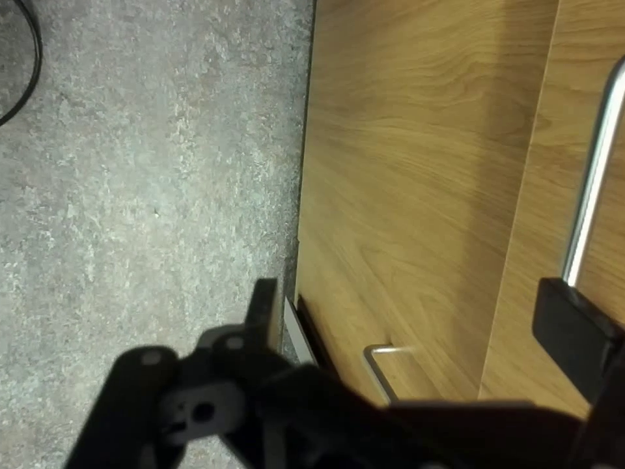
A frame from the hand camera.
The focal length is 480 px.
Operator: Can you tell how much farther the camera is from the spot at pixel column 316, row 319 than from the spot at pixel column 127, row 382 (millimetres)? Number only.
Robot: 608
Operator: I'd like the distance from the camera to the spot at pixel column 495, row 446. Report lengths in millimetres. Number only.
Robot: 86
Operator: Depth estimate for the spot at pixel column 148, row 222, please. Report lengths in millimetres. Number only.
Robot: 889
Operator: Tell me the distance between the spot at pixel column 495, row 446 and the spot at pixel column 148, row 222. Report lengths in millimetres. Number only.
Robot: 874
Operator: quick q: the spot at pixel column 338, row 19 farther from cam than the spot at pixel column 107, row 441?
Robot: Yes
